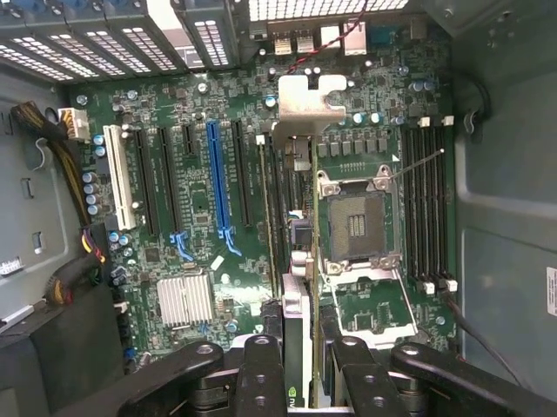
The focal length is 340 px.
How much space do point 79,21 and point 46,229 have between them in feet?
0.490

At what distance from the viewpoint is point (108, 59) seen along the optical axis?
0.764 ft

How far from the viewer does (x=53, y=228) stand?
0.842 ft

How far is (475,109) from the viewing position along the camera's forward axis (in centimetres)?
27.0

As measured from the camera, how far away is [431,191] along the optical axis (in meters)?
0.303

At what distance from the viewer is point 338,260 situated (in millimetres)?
306

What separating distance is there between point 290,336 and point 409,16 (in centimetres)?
25.3

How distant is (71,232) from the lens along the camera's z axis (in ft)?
0.916

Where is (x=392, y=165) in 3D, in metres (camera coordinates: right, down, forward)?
(0.100, -0.042, 0.300)

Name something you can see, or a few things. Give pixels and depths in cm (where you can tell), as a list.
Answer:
- gpu (295,261)
- motherboard (201,217): 29.8 cm

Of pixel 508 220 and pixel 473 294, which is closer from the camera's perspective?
pixel 508 220

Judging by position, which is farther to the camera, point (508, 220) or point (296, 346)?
point (508, 220)

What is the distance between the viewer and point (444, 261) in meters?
0.311

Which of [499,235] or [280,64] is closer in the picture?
[499,235]

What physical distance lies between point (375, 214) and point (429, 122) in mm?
88

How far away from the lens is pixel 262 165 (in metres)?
0.267

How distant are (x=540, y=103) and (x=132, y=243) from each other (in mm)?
318

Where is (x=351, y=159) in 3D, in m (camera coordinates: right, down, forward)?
(0.064, -0.046, 0.297)
